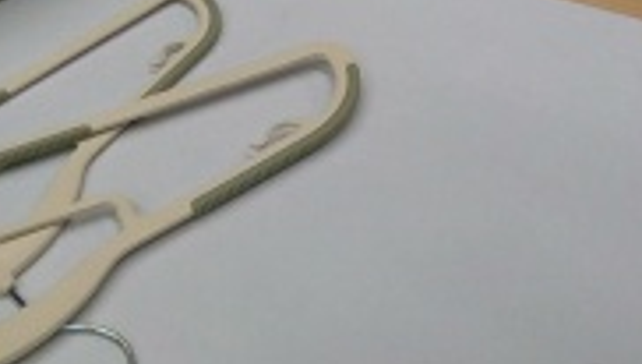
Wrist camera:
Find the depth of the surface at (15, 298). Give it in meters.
Roughly 0.291 m from the viewpoint.

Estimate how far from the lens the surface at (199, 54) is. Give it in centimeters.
Somewhere near 41.1 cm.

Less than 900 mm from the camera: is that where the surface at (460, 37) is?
Yes

